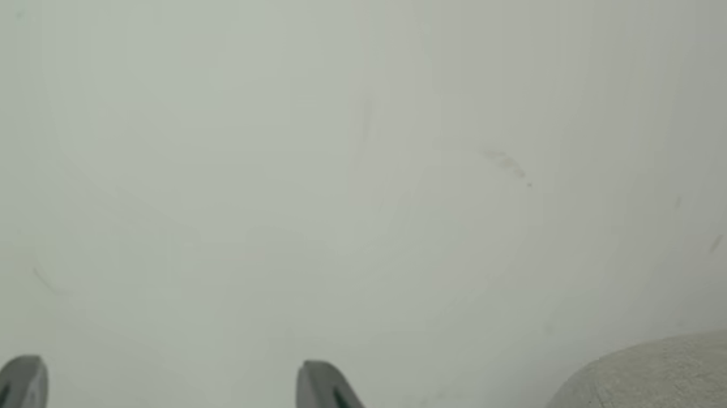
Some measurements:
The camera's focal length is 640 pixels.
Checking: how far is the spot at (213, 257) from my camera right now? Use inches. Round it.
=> 23
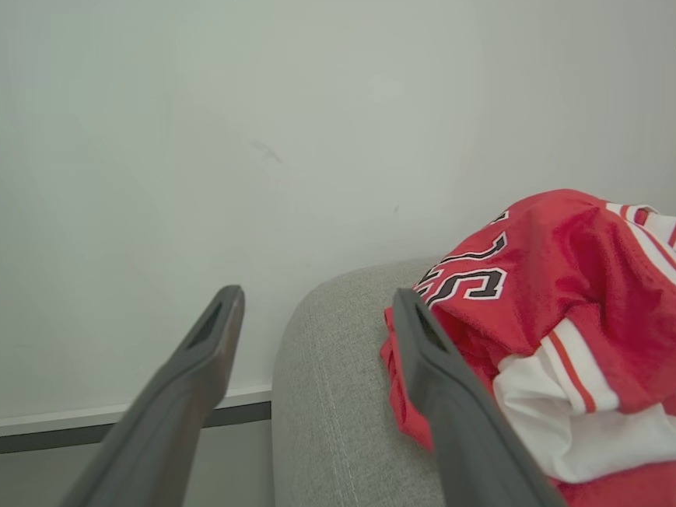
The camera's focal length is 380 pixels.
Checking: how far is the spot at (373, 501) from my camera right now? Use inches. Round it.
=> 7
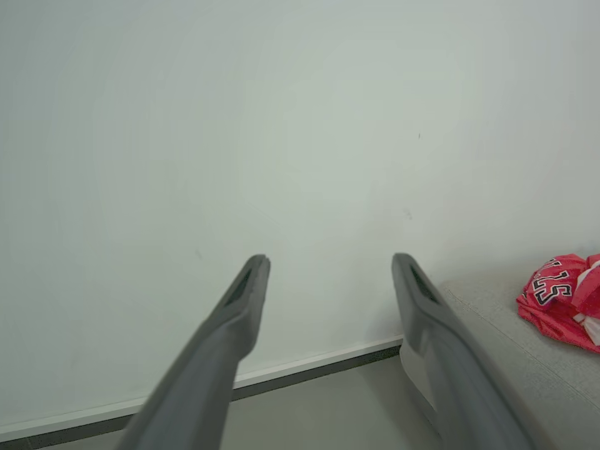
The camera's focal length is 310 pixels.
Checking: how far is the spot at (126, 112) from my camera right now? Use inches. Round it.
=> 17
